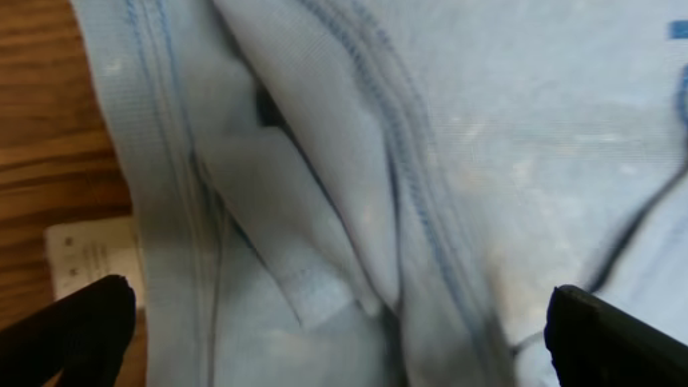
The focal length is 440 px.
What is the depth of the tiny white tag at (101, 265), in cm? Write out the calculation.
True size ≈ 2.3 cm
Edge pixels: (51, 271), (139, 261)
Apparent size = √((139 − 51)² + (271 − 261)²) = 89 px
Depth = focal length × true size / apparent size = 440 × 2.3 / 89 = 11.4 cm
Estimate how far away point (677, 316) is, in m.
0.124
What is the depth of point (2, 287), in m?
0.117
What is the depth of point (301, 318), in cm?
12.4
